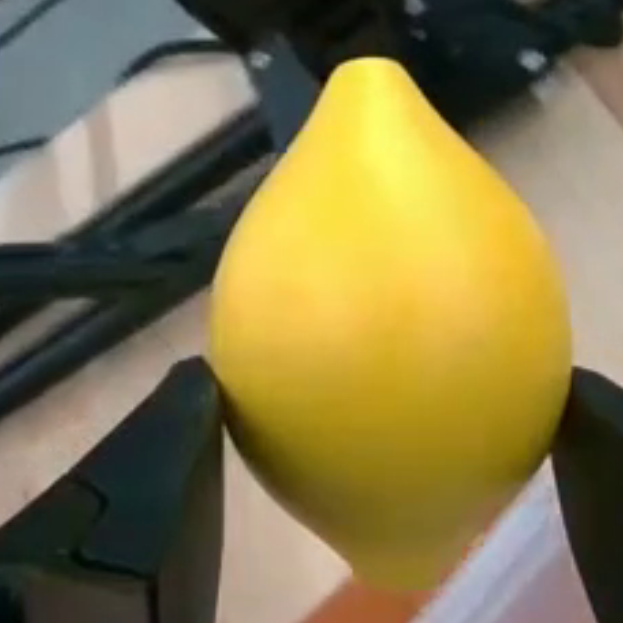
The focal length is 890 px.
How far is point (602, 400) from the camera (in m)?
0.097
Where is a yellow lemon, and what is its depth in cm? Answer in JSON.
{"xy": [389, 321], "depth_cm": 9.0}
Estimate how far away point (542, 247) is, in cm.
10.2
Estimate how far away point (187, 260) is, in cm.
41.3
